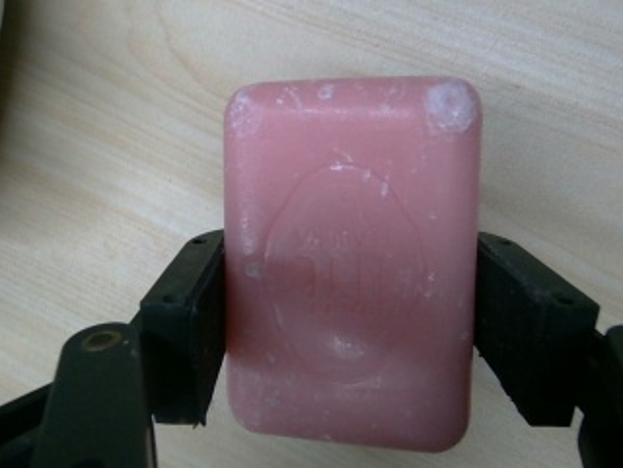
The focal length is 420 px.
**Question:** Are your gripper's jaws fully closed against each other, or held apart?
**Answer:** Held apart

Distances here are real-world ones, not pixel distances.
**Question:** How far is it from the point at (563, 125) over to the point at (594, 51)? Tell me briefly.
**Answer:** 0.8 inches

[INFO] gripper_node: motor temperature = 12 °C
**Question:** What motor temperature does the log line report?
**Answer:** 12 °C

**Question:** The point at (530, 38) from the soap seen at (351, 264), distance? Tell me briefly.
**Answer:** 3.6 inches or so.

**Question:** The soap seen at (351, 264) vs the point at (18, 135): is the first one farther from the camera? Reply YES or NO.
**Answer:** NO

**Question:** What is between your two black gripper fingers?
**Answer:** A pink bar of soap

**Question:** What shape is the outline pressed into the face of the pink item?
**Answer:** An oval

